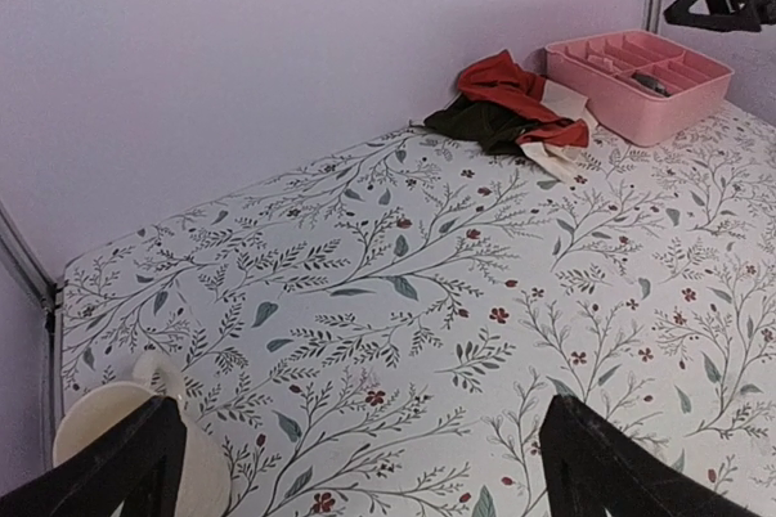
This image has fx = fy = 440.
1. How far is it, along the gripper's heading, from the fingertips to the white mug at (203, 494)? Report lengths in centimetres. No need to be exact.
Estimated 6 centimetres.
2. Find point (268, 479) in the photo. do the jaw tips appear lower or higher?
The jaw tips are higher in the photo.
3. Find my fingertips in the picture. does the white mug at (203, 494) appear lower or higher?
In the picture, the white mug at (203, 494) appears lower than the fingertips.
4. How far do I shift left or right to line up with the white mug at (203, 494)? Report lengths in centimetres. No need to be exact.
Approximately 10 centimetres left.
